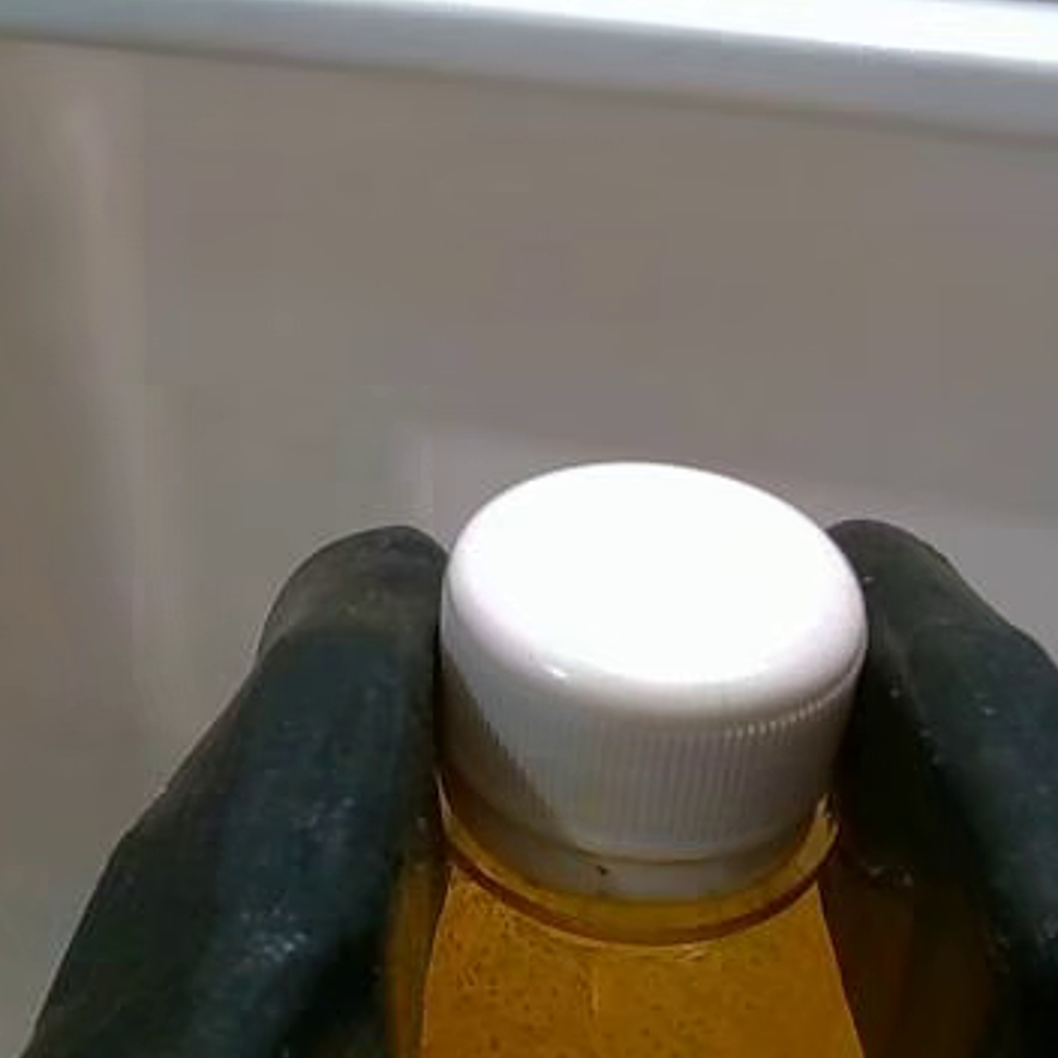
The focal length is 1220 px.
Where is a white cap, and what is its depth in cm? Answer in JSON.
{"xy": [653, 626], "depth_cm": 7.3}
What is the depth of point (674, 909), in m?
0.076
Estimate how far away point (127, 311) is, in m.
0.241
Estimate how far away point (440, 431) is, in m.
0.249
